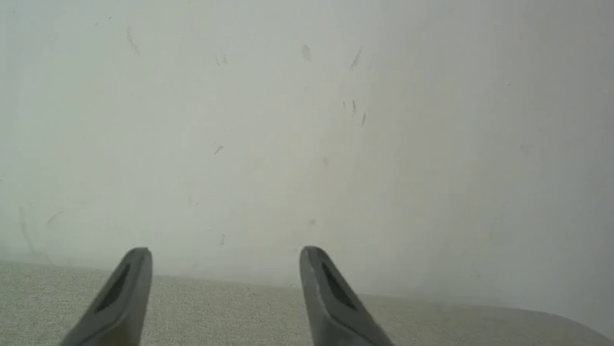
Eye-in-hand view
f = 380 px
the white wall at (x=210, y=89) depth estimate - 45.1 cm
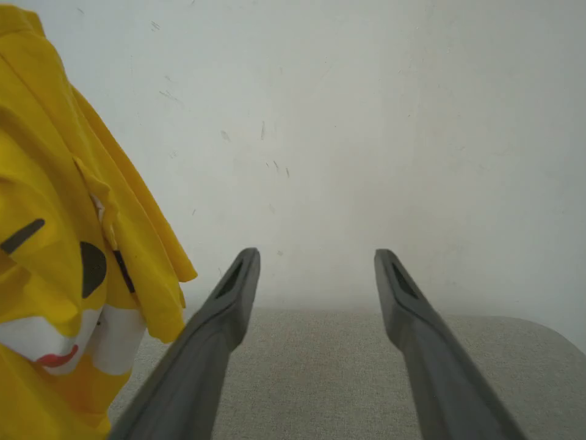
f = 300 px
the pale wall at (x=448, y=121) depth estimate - 40.0 cm
